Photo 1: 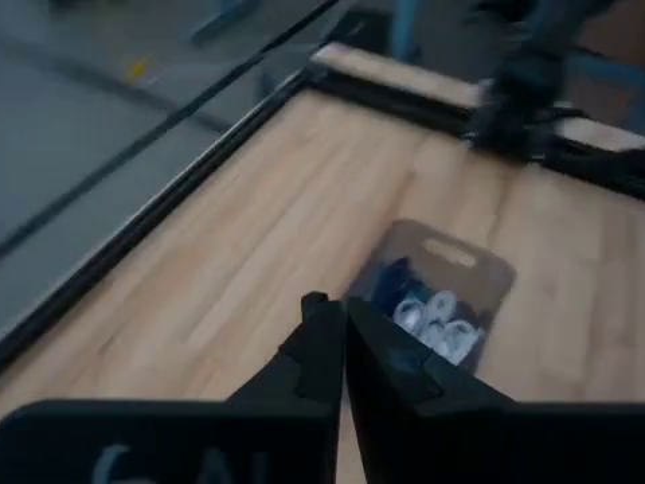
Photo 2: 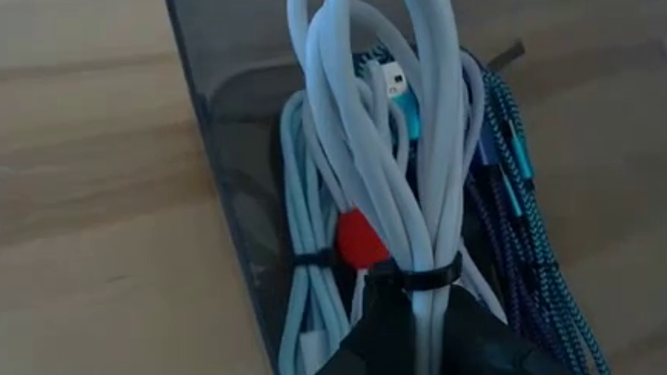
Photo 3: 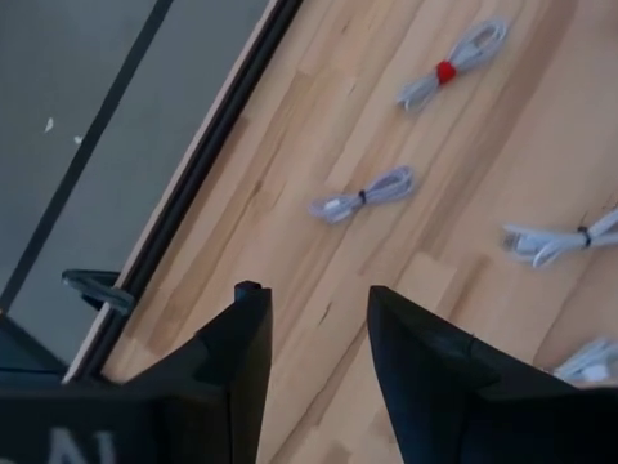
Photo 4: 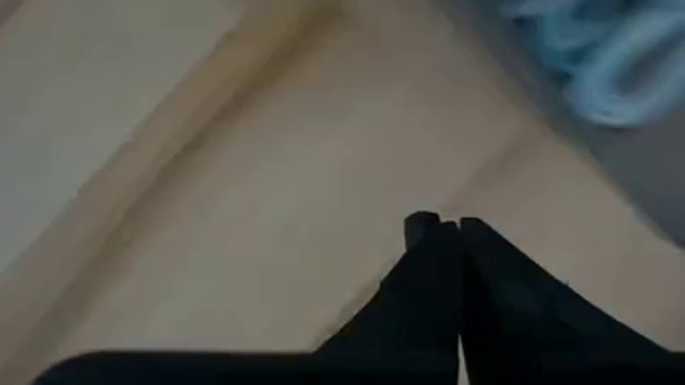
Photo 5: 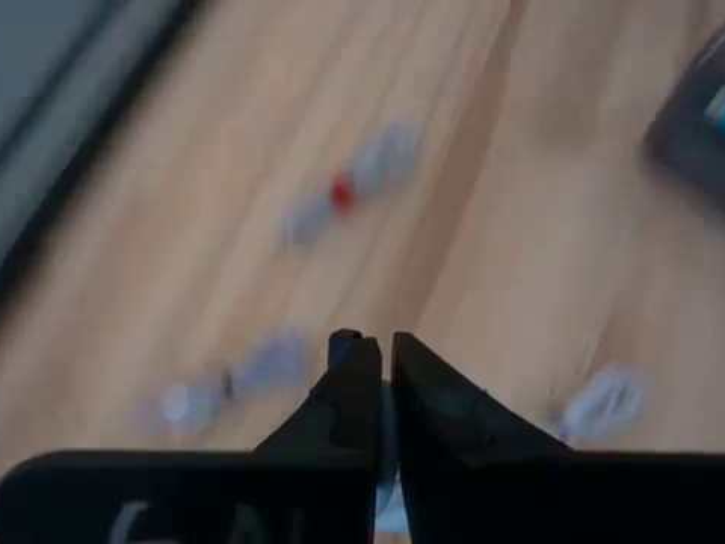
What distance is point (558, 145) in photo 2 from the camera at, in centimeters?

22.5 centimetres

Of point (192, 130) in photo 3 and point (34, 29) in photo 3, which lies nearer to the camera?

Point (192, 130) in photo 3

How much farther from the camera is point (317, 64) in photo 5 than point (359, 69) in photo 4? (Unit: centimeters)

23.7 centimetres

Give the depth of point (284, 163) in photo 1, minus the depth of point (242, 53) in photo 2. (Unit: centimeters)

48.1 centimetres

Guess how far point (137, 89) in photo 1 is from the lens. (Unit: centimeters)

241.8 centimetres

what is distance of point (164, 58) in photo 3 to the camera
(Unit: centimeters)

167.1 centimetres

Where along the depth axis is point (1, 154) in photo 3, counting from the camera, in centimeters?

183.2 centimetres

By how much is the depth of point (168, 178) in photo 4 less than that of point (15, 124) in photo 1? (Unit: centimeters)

195.0 centimetres

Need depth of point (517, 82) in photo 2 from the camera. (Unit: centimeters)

22.3 centimetres

